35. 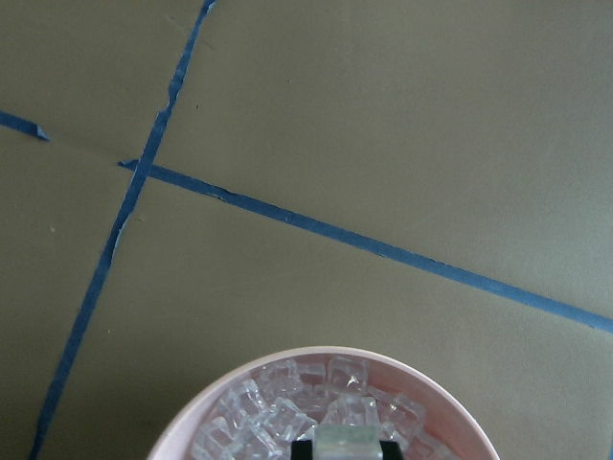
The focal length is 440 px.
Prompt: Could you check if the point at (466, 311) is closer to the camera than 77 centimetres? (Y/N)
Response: Y

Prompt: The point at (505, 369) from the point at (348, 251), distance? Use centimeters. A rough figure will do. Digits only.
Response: 15

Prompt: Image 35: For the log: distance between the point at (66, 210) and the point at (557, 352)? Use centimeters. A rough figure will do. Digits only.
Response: 39

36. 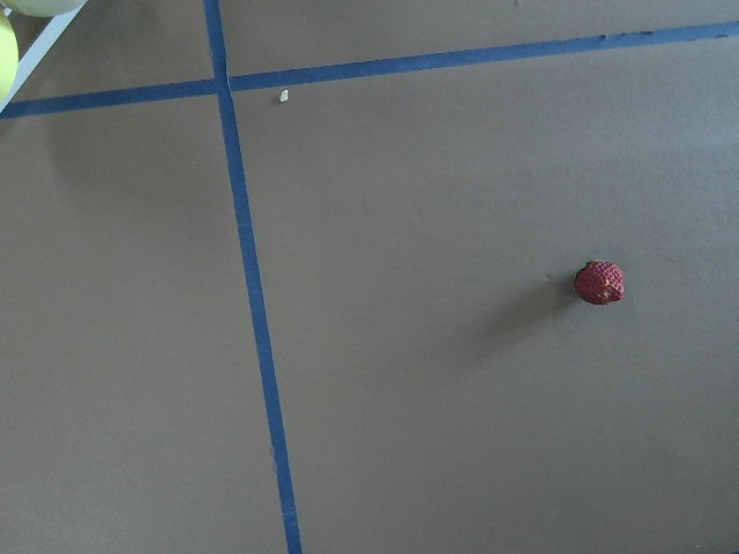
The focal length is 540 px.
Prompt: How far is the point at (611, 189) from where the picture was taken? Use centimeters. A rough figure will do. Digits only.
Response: 38

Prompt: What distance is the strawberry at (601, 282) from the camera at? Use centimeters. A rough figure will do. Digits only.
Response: 36

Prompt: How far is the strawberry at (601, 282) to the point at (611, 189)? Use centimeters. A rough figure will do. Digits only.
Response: 7

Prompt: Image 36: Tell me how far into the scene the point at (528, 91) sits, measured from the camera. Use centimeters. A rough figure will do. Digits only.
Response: 37

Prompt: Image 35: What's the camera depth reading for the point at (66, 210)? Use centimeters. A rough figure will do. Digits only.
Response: 33

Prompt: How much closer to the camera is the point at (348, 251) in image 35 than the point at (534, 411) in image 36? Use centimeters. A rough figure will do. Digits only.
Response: 5

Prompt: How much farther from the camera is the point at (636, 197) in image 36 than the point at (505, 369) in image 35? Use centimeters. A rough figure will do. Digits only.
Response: 5

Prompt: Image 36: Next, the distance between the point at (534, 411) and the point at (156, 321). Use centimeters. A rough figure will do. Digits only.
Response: 27

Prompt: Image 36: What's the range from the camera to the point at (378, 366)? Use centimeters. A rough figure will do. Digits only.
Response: 38

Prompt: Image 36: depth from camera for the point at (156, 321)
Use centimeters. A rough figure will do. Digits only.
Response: 36

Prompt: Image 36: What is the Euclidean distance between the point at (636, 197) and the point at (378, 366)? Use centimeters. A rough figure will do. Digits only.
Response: 22

